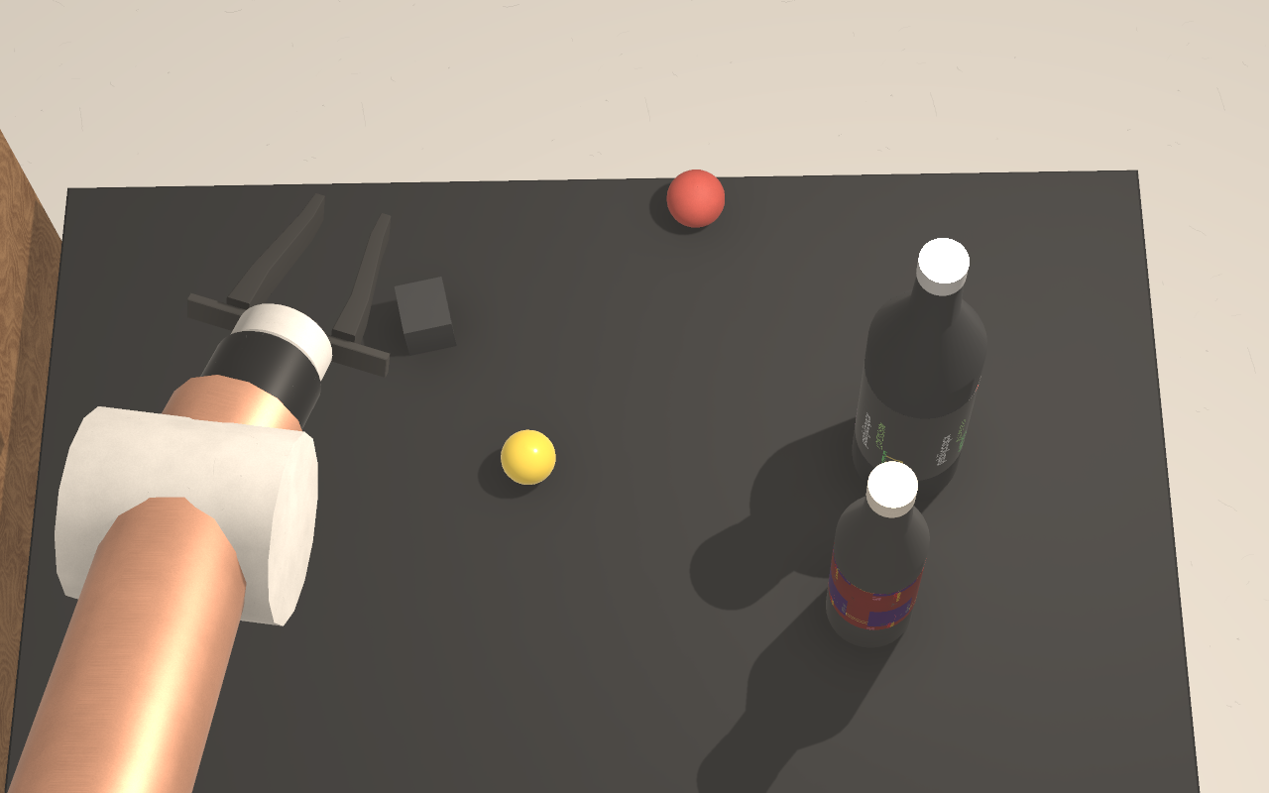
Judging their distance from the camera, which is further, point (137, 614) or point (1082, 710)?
point (1082, 710)

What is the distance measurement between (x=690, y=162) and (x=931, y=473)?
4.104 ft

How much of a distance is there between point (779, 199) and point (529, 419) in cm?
25.4

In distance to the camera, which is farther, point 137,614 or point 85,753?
point 137,614

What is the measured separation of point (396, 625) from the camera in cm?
163.6

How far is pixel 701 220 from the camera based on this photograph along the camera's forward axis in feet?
5.663

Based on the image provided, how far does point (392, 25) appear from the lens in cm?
290.4

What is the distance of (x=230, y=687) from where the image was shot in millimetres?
1622

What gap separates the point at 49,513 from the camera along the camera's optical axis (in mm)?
1677

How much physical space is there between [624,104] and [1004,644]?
136.4 cm

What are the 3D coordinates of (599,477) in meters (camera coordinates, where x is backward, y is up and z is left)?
(-1.676, -0.057, 0.025)

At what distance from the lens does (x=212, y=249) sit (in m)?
1.757

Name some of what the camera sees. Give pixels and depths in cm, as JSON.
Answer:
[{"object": "ball", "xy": [695, 198], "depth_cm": 171.7}]

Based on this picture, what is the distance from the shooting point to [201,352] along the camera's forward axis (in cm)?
172.4

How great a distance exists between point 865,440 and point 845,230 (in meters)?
0.208

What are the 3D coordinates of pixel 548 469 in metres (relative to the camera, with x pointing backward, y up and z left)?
(-1.653, -0.051, 0.060)

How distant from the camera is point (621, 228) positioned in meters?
1.754

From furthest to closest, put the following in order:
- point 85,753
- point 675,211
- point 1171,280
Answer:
point 1171,280 > point 675,211 > point 85,753
